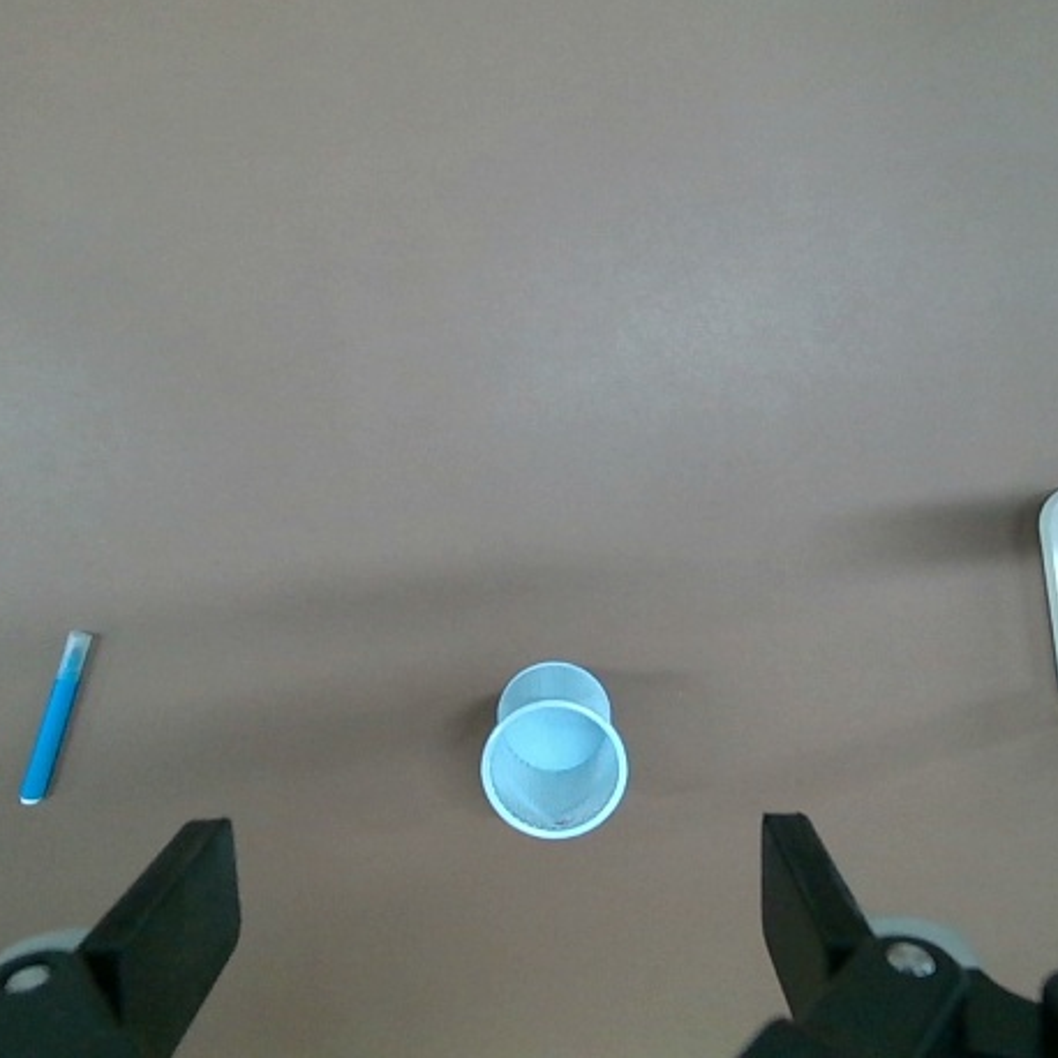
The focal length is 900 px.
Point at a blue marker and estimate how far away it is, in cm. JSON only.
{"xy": [56, 717], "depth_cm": 64.1}
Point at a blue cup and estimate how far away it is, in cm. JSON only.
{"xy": [555, 763], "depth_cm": 63.8}
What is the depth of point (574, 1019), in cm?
67.0
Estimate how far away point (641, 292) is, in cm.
62.1
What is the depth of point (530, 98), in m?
0.61
